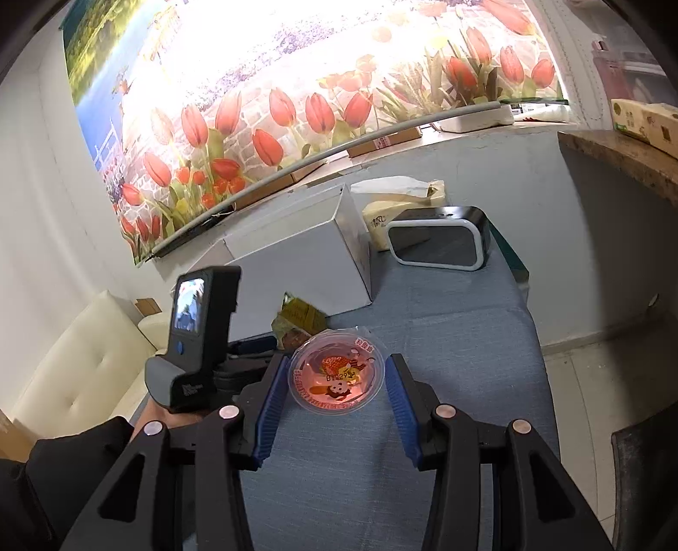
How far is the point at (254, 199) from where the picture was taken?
The point at (254, 199) sits about 715 millimetres away.

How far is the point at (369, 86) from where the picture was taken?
The point at (369, 86) sits about 444 millimetres away.

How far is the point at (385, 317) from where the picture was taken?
The point at (385, 317) sits about 299 millimetres away.

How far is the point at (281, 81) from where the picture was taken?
The point at (281, 81) sits about 452 millimetres away.

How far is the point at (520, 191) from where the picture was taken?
The point at (520, 191) sits about 463 millimetres away.

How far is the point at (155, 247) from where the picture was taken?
The point at (155, 247) sits about 753 millimetres away.

